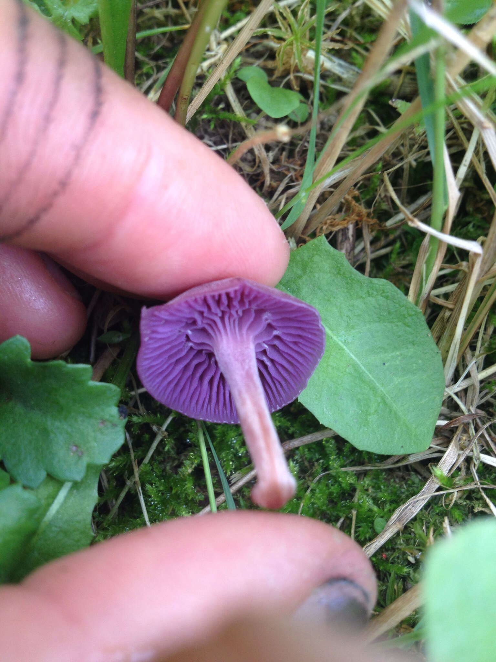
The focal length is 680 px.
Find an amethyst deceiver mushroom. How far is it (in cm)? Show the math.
Pixel: (234, 365)
Edge pixels: (190, 290), (294, 492)
Apparent span = sqrt((294 - 190)^2 + (492 - 290)^2) = 227 px
Physical span ≈ 3.2 cm
Distance from the camera = focal length * physical span / apparent span = 680 * 3.2 / 227 = 9.6 cm
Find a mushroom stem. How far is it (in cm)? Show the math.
Pixel: (256, 423)
Edge pixels: (231, 337), (281, 507)
Apparent span = sqrt((281 - 231)^2 + (507 - 337)^2) = 177 px
Physical span ≈ 2.3 cm
Distance from the camera = focal length * physical span / apparent span = 680 * 2.3 / 177 = 8.8 cm
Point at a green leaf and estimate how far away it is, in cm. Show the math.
Pixel: (367, 354)
Edge pixels: (315, 239), (412, 451)
Apparent span = sqrt((412 - 315)^2 + (451 - 239)^2) = 233 px
Physical span ≈ 3.5 cm
Distance from the camera = focal length * physical span / apparent span = 680 * 3.5 / 233 = 10.2 cm
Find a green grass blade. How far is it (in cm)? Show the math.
Pixel: (206, 468)
Edge pixels: (198, 420), (214, 512)
Apparent span = sqrt((214 - 198)^2 + (512 - 420)^2) = 93 px
Physical span ≈ 1.4 cm
Distance from the camera = focal length * physical span / apparent span = 680 * 1.4 / 93 = 10.2 cm
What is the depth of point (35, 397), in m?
0.092
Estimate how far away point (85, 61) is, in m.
0.082
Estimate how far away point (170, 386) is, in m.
0.101
